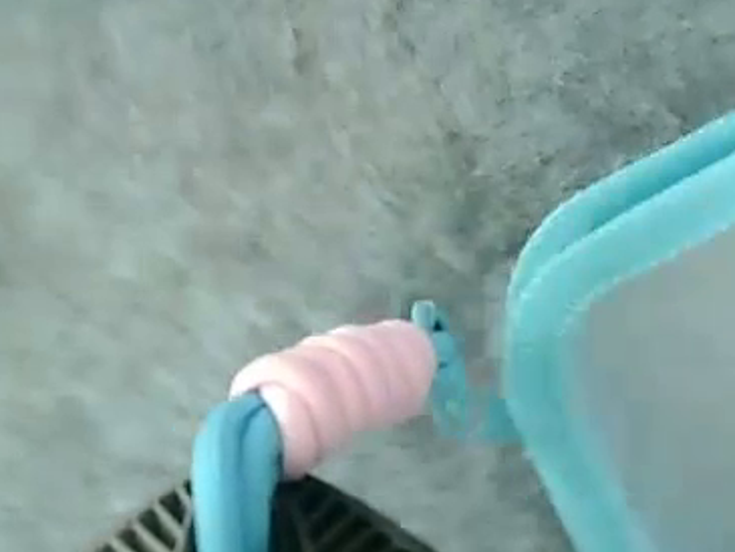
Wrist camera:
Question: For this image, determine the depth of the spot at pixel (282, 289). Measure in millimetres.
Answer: Approximately 233 millimetres.

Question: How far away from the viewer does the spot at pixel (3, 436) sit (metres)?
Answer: Approximately 0.246 metres.

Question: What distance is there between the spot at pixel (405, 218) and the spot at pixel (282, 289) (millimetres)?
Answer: Approximately 36 millimetres.

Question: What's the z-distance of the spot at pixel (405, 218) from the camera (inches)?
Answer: Approximately 9.0 inches.

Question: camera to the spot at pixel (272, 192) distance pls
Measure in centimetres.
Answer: Approximately 23.8 centimetres.

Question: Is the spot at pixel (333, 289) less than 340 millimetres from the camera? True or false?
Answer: True.

